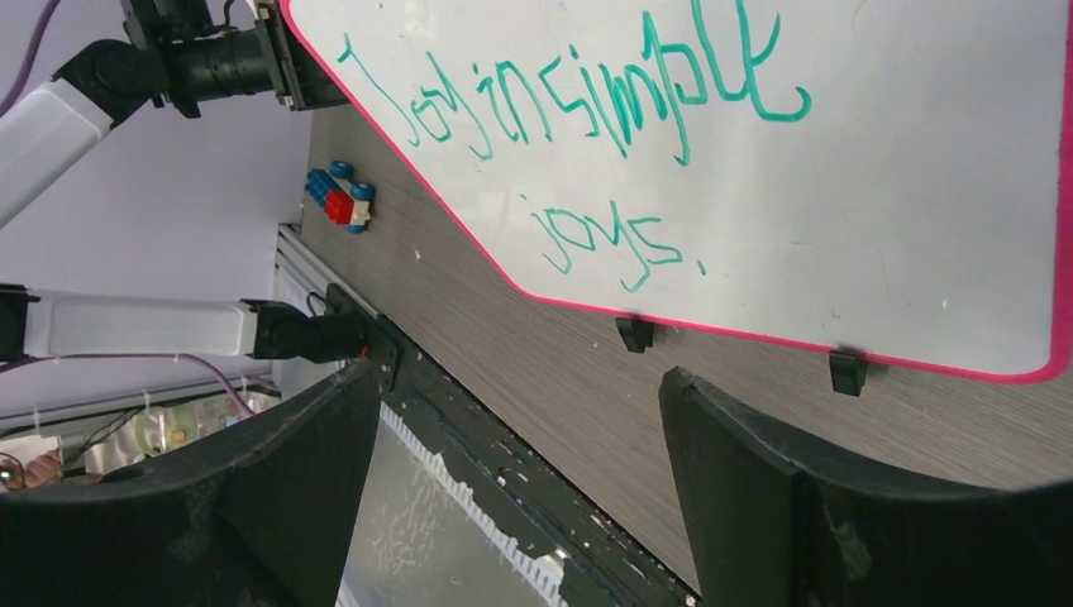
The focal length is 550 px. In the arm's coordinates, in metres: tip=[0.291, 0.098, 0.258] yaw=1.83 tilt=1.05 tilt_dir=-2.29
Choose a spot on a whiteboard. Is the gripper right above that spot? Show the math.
Whiteboard: pixel (886, 228)
Spot straight below the gripper: (787, 324)
Gap right in the picture ≈ 0.056 m
Gap up in the picture ≈ 0.046 m
Picture right, in the arm's axes = (cos(yaw), sin(yaw)) = (cos(1.83), sin(1.83)) = (-0.256, 0.967)
Picture up, in the arm's axes = (-sin(yaw), cos(yaw)) = (-0.967, -0.256)
Move = gap right * picture right + gap up * picture up = 0.056 * (-0.256, 0.967) + 0.046 * (-0.967, -0.256) = (-0.059, 0.042) m
Target = tip + move = (0.291, 0.098) + (-0.059, 0.042) = (0.232, 0.140) m
Length of the move = sqrt((-0.059)^2 + 0.042^2) = 0.072 m
Lined up (within 0.02 m)? 0.072 >= 0.02, so no
